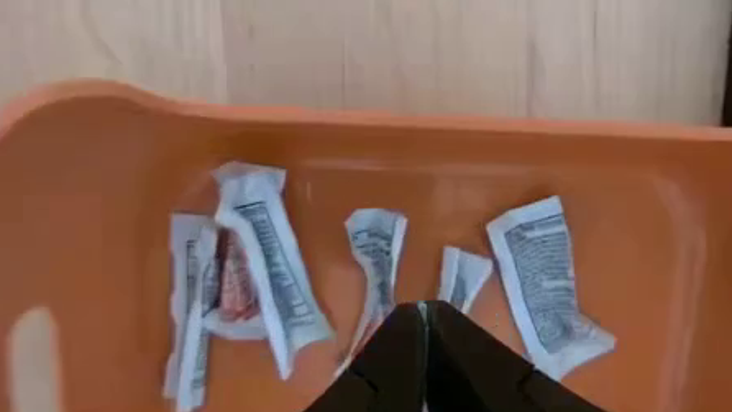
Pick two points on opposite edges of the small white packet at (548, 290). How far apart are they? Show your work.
Actual size ≈ 5.8 cm
Opposite edges: (516, 209), (579, 365)
Apparent size = √((579 - 516)² + (365 - 209)²) = 168 px
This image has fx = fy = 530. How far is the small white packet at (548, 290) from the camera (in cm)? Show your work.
Depth = focal length · actual size / apparent size = 530 · 5.8 / 168 = 18.3 cm
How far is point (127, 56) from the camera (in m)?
0.160
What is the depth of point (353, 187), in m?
0.167
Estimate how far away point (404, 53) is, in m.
0.161
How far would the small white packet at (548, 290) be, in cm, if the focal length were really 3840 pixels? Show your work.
Depth = focal length · actual size / apparent size = 3840 · 5.8 / 168 = 132.6 cm
